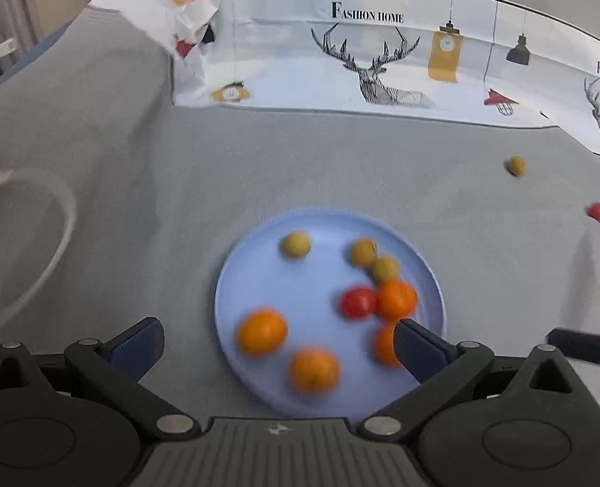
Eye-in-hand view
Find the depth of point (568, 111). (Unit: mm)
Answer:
563 mm
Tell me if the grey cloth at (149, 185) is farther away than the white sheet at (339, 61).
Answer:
No
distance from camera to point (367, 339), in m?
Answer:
0.283 m
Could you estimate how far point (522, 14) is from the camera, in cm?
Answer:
45.6 cm
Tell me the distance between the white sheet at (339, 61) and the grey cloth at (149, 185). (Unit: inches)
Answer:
15.9 in
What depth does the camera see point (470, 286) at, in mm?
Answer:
329 mm
